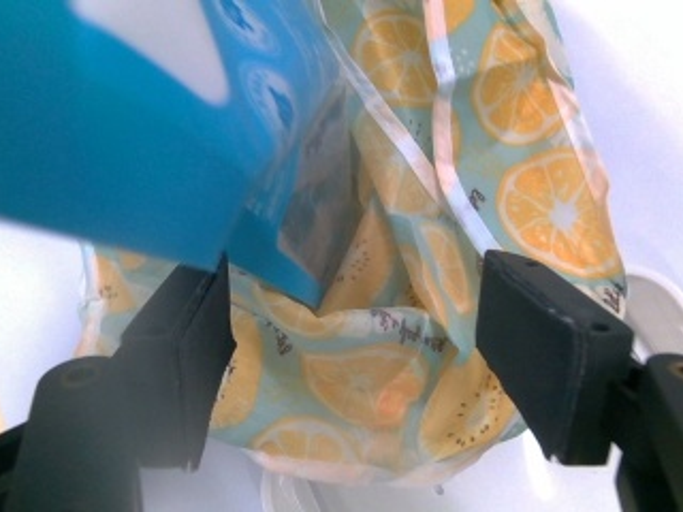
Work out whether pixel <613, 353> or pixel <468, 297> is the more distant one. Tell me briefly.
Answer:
Ranking pixel <613, 353> and pixel <468, 297> by depth, the farther comes out as pixel <468, 297>.
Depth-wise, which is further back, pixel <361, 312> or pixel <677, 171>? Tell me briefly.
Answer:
Of pixel <361, 312> and pixel <677, 171>, the more remote from the camera is pixel <677, 171>.
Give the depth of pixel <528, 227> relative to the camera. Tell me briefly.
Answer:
The distance between the lens and pixel <528, 227> is 15.3 cm.
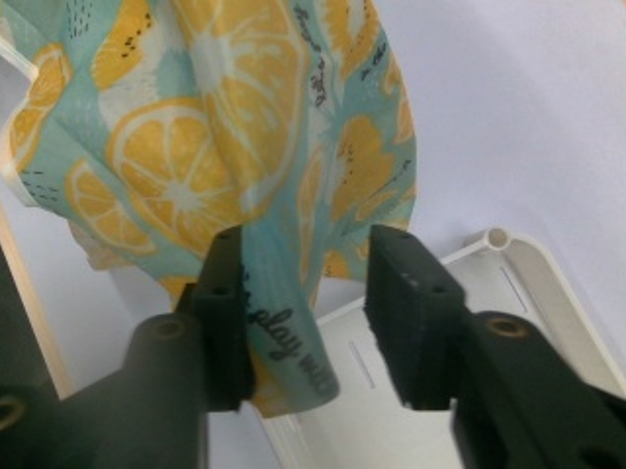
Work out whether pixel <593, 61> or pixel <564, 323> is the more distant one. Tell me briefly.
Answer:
Ranking pixel <593, 61> and pixel <564, 323> by depth, the farther comes out as pixel <593, 61>.
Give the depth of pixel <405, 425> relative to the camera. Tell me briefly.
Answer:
The distance between the lens and pixel <405, 425> is 29.7 cm.
